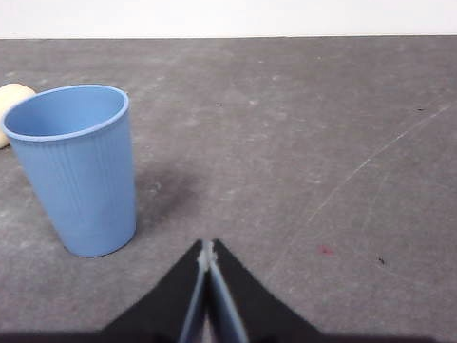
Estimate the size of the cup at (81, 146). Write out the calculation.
Physical size ≈ 12.3 cm
Endpoints: (52, 89), (129, 239)
Size in the image = √((129 - 52)² + (239 - 89)²) = 169 px
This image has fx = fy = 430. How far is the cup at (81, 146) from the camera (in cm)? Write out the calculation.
Distance = focal length · physical size / size in the image = 430 · 12.3 / 169 = 31.3 cm
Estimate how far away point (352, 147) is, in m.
0.41
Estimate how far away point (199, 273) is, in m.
0.10
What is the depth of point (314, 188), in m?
0.36
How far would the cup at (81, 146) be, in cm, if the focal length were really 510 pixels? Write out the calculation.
Distance = focal length · physical size / size in the image = 510 · 12.3 / 169 = 37.1 cm
